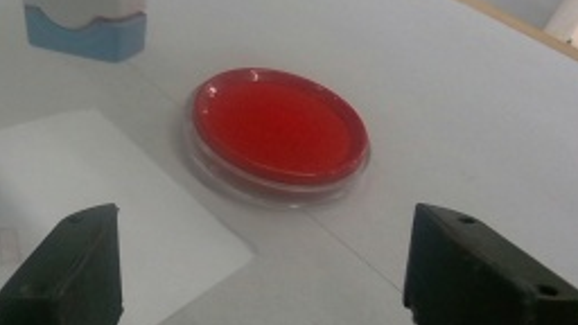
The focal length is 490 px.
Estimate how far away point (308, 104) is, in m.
0.221
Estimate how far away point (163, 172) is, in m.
0.191
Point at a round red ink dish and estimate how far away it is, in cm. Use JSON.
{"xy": [278, 141], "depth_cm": 19.7}
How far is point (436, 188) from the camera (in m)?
0.216
